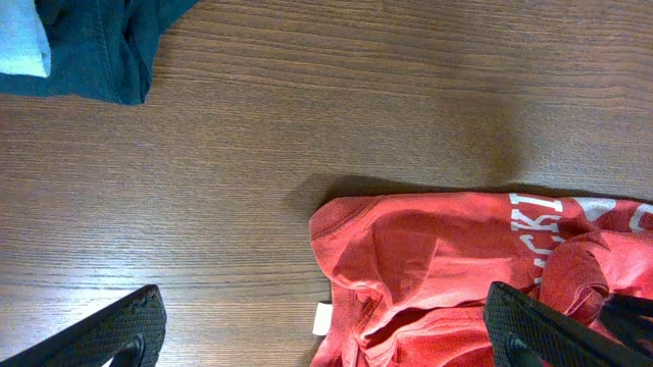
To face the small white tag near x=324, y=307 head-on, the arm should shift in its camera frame down.
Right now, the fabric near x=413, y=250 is six inches from the gripper tips.
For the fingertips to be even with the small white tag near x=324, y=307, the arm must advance five inches.
